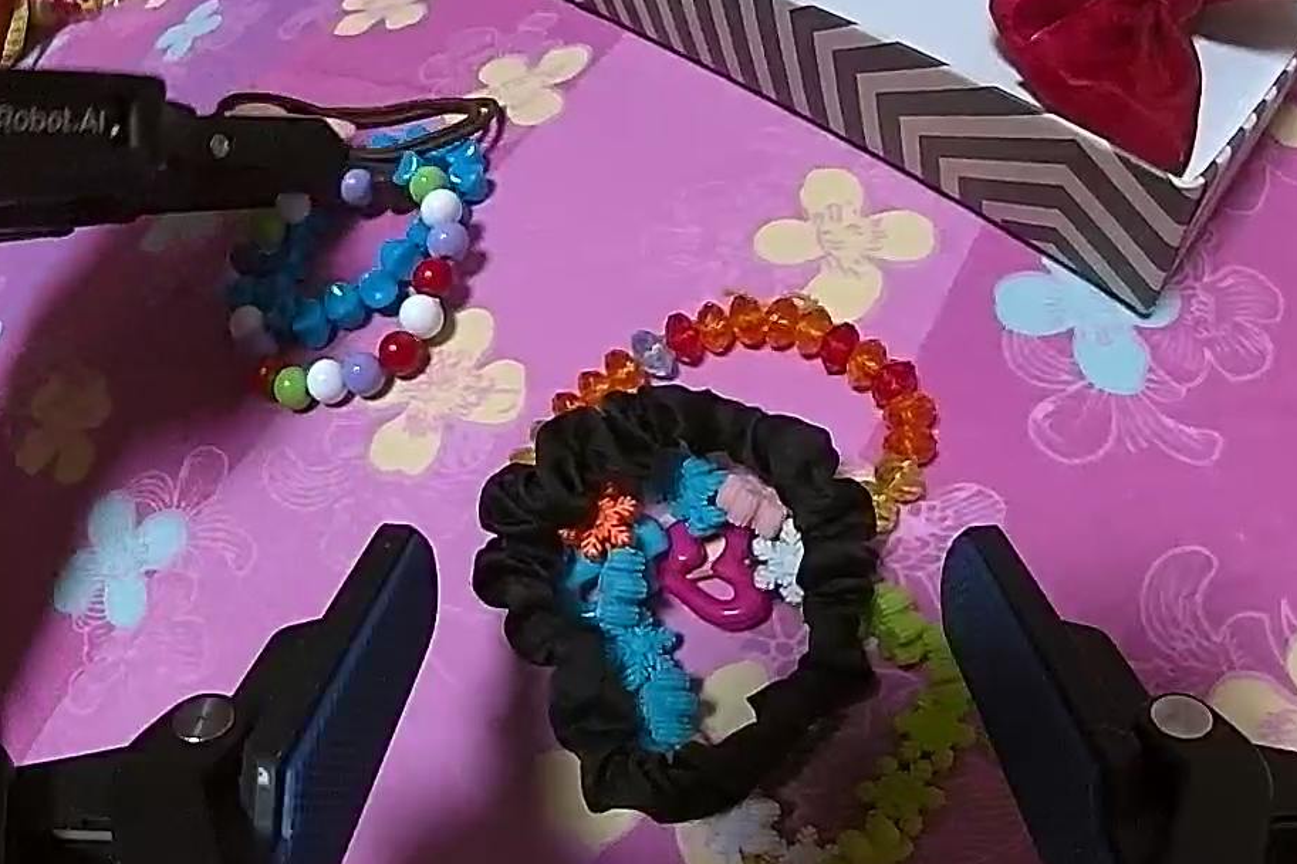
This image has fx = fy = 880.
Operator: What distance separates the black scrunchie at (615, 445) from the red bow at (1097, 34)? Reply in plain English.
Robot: ~5.9 inches
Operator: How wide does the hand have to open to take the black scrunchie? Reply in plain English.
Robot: Best guess: 2.2 inches.
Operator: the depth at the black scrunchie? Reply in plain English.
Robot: Looks like 5.4 inches.
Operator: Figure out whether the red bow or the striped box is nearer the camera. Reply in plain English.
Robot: The striped box, I think.
